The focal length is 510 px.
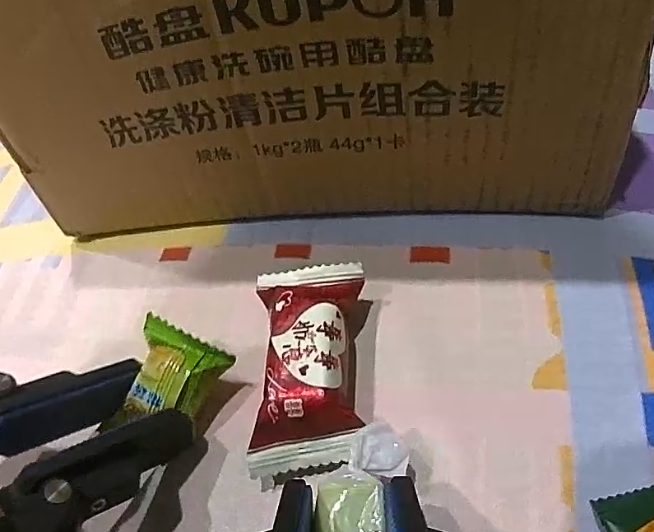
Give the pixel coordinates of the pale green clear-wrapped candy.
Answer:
(349, 526)

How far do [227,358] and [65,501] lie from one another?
66mm

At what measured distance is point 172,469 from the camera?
0.142 meters

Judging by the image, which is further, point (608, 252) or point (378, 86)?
point (608, 252)

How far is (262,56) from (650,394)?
157 millimetres

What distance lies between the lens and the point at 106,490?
111mm

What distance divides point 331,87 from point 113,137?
0.081 m

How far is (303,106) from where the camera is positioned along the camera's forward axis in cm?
15.7

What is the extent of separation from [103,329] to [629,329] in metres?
0.192

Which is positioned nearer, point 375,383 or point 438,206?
point 375,383

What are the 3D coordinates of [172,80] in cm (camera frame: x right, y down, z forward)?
(-4.9, -6.1, 15.0)

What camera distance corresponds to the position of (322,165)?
176mm

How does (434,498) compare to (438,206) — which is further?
(438,206)

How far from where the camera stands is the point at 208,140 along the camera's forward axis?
17.0cm

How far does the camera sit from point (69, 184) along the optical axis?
18.9cm

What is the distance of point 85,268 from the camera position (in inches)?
8.23

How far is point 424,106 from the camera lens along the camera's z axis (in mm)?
152

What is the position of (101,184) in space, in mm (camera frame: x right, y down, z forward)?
(-90, -35, 189)
